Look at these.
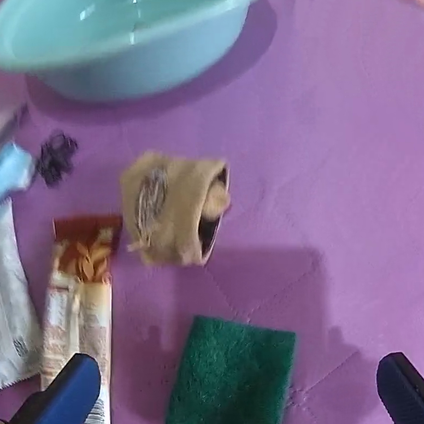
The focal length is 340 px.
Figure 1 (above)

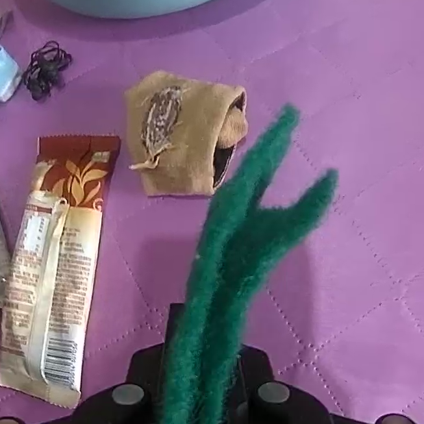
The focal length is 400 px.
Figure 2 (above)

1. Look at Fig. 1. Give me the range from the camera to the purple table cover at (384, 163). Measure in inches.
It's about 9.0 inches away.
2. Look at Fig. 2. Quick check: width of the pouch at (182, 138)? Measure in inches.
My estimate is 2.7 inches.
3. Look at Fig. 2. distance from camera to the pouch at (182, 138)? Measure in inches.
That's 8.0 inches.
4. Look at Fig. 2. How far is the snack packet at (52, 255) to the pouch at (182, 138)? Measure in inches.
The distance is about 3.8 inches.
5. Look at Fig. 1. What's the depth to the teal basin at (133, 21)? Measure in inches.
About 11.4 inches.
